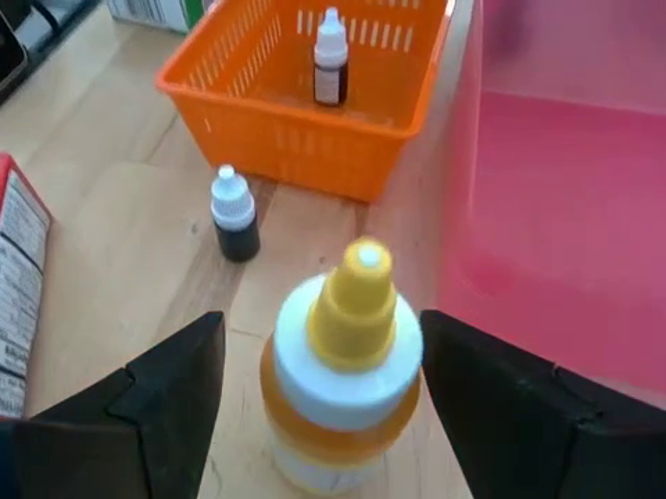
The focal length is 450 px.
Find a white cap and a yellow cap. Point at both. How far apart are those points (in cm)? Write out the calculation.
White cap: pixel (233, 208), depth: about 17.6 cm
Yellow cap: pixel (350, 326), depth: about 7.7 cm
Gap in the image plane: about 4.2 cm
Depth gap = 17.6 - 7.7 = 9.9 cm
Distance = sqrt(gap in the image plane^2 + depth gap^2) = sqrt(4.2^2 + 9.9^2) = 10.8 cm
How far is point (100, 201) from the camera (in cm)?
22.9
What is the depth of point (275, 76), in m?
0.281
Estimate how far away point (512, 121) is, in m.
0.253
